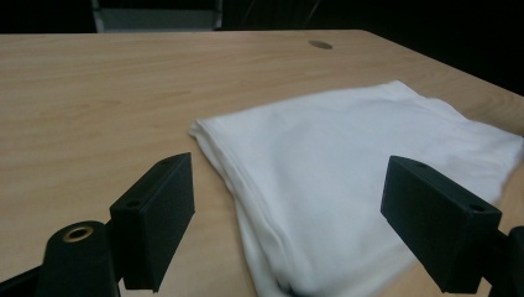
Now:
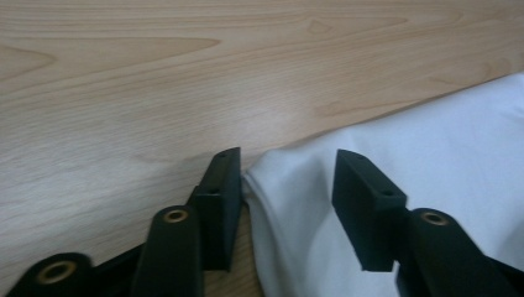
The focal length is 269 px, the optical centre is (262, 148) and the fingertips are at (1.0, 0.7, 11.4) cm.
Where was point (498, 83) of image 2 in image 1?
[370, 87]
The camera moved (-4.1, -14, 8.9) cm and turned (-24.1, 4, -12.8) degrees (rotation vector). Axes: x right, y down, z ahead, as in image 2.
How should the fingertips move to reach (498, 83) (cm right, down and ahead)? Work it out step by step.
Match in image 1: (370, 87)
Lens distortion: small
With the camera's turn undone = (370, 87) rotated by (24.1, -4, 12.8) degrees = (393, -18)
Shift in x = 393 - 498 = -105 px
Pixels from centre = 393 - 262 = 131 px
Depth = (focal length * move right - pixels from centre * move ahead) / shift = (269 * (-4.1) - 131 * 8.9) / (-105) = (-1102.9 - 1165.9) / (-105) = -2268.8 / (-105) = 21.6 cm
Right of the camera: about 19.2 cm
Down from the camera: about -5.3 cm
From the fingertips = (right, down, depth) - fingertips = (19.2, -5.3, 21.6) - (1.0, 0.7, 11.4) = (18.2, -6.0, 10.2) cm
Between the fingers? no
